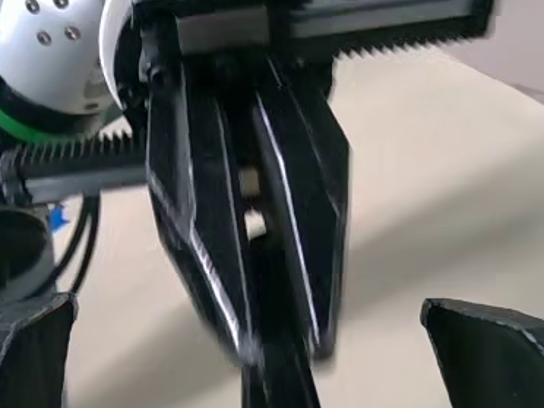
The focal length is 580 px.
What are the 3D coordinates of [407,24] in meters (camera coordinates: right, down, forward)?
(0.031, -0.041, 0.140)

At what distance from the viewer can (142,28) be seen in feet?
0.407

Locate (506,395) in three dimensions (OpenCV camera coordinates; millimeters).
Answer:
(32, 26, 80)

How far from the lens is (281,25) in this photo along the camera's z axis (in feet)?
0.419

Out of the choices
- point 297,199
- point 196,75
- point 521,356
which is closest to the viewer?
point 521,356

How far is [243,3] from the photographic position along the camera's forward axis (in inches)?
4.86

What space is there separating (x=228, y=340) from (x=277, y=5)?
74 millimetres

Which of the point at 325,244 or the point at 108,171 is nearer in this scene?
the point at 325,244

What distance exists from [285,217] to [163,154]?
0.030 meters

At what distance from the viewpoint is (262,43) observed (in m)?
0.127

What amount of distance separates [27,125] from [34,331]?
0.613 feet

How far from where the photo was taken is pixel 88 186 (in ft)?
0.491

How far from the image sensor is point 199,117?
0.116 m

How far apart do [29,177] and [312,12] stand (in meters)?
0.081

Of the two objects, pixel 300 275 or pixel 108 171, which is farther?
pixel 108 171

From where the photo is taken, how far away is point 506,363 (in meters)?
0.080

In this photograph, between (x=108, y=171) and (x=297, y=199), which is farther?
(x=108, y=171)

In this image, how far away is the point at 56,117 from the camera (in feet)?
0.800

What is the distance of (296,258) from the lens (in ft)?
0.302

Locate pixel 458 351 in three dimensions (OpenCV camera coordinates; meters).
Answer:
(0.029, 0.023, 0.092)

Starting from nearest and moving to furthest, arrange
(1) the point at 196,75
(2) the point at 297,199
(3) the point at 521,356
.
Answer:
(3) the point at 521,356
(2) the point at 297,199
(1) the point at 196,75

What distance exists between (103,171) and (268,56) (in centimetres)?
5.3
